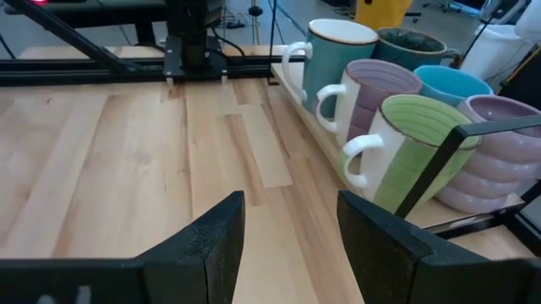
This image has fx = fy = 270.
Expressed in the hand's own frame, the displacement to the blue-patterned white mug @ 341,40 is 8.0 cm to the right, 6.8 cm up and 27.5 cm forward.
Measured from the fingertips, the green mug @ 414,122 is 22.5 cm away.
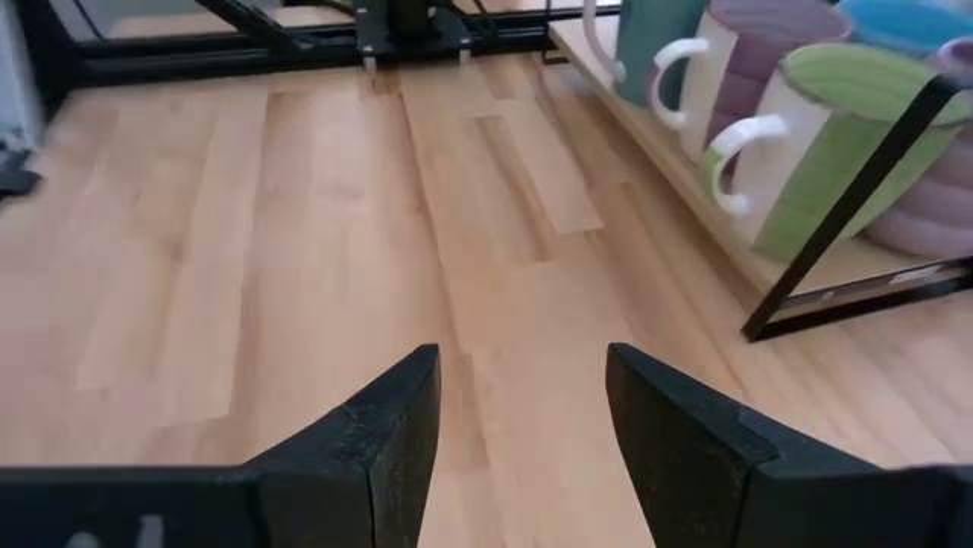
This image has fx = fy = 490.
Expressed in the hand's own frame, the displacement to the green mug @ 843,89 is 18.7 cm to the right, 5.8 cm up and 19.1 cm forward.
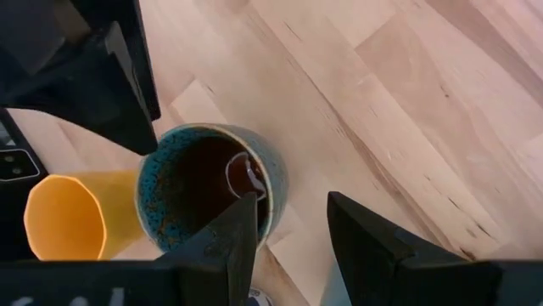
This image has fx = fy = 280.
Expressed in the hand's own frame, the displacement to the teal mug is 8.4 cm to the left, 6.5 cm down and 7.0 cm forward.
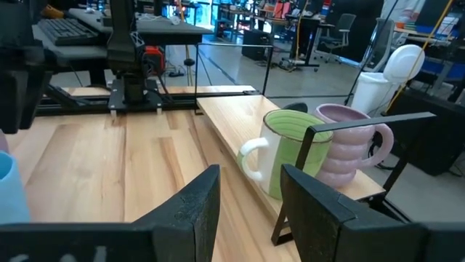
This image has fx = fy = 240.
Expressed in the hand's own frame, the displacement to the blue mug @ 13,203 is 24.5 cm to the left, 10.4 cm down and 11.1 cm forward.
